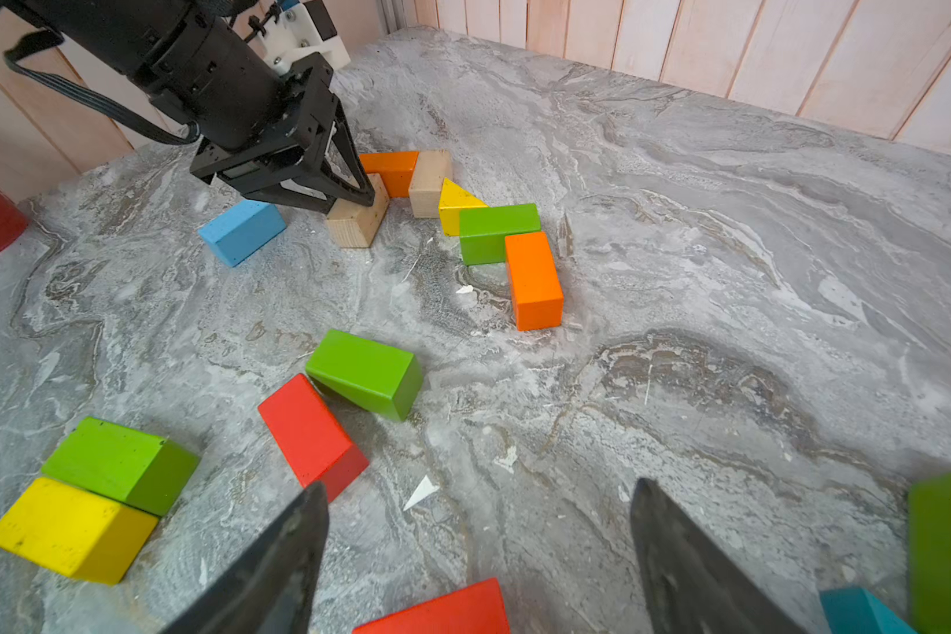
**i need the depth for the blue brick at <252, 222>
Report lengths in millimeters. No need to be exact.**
329 mm

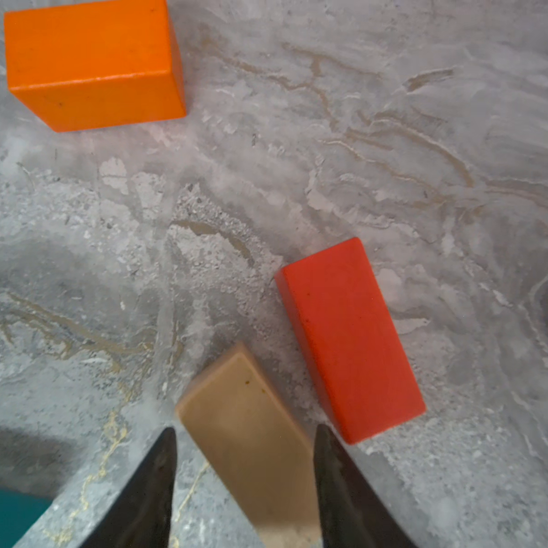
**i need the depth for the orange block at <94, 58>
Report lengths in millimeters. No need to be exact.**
114 mm

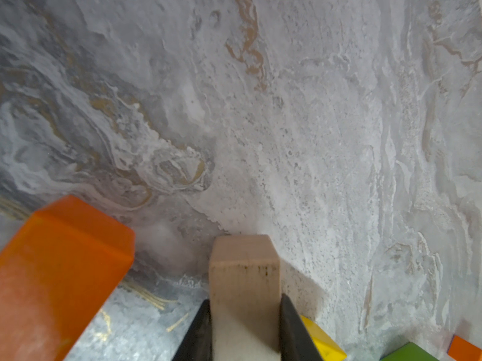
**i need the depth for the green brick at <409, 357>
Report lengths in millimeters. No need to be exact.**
209 mm

